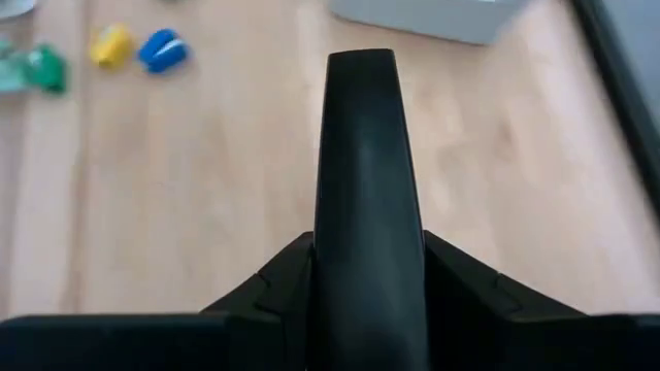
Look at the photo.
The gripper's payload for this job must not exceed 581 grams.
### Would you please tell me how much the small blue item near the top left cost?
Sorry, the photo can't show that.

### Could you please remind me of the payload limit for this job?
581 grams

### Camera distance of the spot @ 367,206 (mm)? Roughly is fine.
Roughly 101 mm from the viewpoint.

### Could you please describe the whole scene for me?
A long black object stands out in the middle, with dark gripper parts along the bottom edge, above a light wood-like surface. Small green, yellow and blue items lie blurred at the upper left, and a pale gray object is partly visible at the top. A dark edge runs down the right side.

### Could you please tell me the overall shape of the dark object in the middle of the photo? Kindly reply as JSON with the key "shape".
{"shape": "long and narrow, tapering towards the top"}

